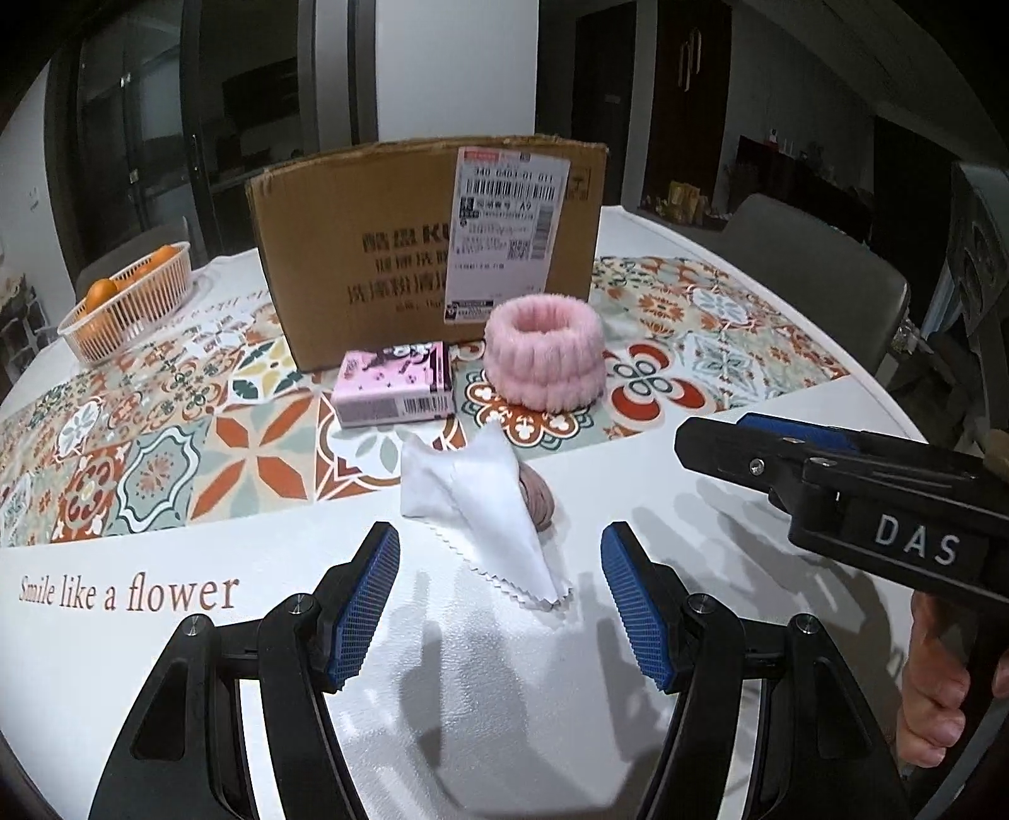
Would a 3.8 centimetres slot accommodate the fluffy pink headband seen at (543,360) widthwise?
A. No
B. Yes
A
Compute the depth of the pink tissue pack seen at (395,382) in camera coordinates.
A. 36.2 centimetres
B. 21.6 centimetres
B
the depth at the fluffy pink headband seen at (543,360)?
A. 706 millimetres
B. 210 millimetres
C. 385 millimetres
B
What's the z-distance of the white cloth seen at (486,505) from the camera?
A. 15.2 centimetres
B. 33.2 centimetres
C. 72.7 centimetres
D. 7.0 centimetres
A
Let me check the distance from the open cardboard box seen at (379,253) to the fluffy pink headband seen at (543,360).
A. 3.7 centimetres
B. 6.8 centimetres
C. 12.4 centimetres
C
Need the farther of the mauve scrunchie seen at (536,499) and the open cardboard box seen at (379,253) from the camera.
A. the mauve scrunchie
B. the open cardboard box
B
